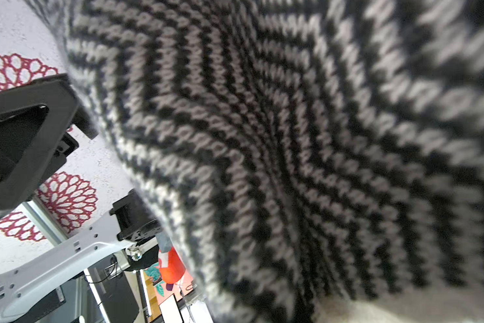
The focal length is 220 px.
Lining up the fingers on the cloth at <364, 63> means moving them 2.1 cm right and 7.9 cm up.
